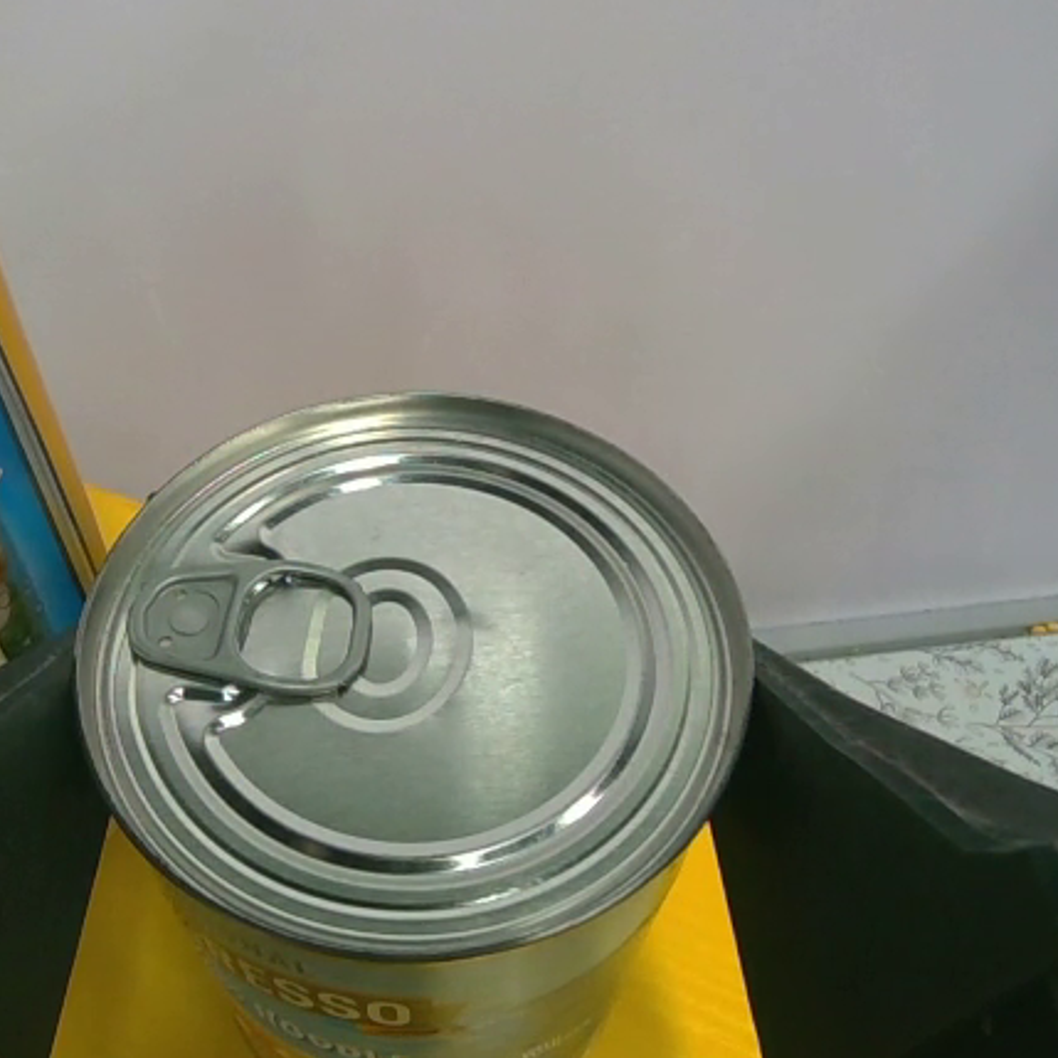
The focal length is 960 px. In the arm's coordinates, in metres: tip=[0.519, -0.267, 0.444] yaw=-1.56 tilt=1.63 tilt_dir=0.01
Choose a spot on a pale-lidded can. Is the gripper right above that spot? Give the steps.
Pale-lidded can: pixel (413, 657)
Where the gripper would land: (402, 636)
Offset right in the picture ≈ 0.002 m
Offset up in the picture ≈ -0.016 m
Picture right, in the arm's axes = (cos(yaw), sin(yaw)) = (cos(-1.56), sin(-1.56)) = (0.011, -1.000)
Picture up, in the arm's axes = (-sin(yaw), cos(yaw)) = (1.000, 0.011)
Move = offset right * picture right + offset up * picture up = 0.002 * (0.011, -1.000) + (-0.016) * (1.000, 0.011) = (-0.016, -0.002) m
New position = tip + move = (0.519, -0.267) + (-0.016, -0.002) = (0.503, -0.269) m
Distance to move = sqrt((-0.016)^2 + (-0.002)^2) = 0.016 m
Lined up (within 0.02 m)? 0.016 < 0.02, so yes
